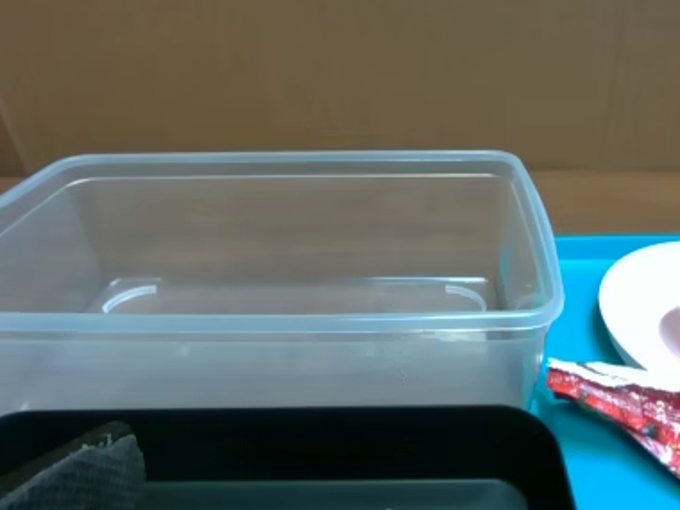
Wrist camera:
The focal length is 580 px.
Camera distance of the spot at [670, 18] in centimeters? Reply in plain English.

Its depth is about 49.2 cm.

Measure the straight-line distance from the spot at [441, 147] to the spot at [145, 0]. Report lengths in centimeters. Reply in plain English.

Looks like 31.6 cm.

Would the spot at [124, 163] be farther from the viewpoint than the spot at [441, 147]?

no

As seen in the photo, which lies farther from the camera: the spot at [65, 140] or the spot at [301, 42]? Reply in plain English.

The spot at [65, 140] is more distant.

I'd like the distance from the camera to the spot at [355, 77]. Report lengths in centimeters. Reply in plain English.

Approximately 57.6 cm.

